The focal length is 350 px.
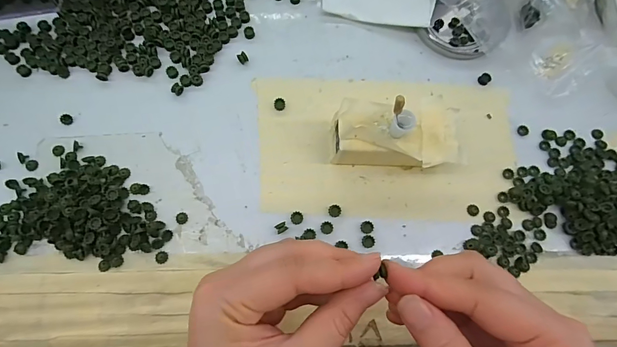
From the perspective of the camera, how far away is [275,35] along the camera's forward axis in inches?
11.47

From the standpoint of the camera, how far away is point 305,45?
0.291 metres

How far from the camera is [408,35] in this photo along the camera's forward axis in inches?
11.79

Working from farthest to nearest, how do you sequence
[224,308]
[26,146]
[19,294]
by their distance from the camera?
[26,146], [19,294], [224,308]

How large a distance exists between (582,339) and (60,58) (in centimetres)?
36.3

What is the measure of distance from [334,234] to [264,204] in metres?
0.055

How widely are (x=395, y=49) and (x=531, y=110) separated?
0.116 metres

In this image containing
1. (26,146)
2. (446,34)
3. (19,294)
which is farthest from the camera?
(446,34)

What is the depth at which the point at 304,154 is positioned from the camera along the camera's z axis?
26.5 cm

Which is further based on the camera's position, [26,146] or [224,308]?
[26,146]

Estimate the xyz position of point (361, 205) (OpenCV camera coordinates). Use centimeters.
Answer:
(3.8, 2.3, 25.8)

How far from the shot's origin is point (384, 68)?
0.954 feet

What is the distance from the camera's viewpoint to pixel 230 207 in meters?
0.250

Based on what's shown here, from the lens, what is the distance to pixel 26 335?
0.212m

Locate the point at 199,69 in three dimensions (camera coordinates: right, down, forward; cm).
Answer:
(-8.6, -8.1, 27.2)

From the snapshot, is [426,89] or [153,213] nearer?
[153,213]

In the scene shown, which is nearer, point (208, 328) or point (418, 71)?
point (208, 328)

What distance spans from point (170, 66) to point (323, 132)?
5.14 inches

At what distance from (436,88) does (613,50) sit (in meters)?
0.149

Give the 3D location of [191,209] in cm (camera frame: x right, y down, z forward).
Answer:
(-8.4, 2.6, 24.8)

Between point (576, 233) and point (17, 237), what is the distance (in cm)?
38.7

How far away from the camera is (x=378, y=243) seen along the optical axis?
0.252 meters

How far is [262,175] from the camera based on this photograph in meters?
0.258
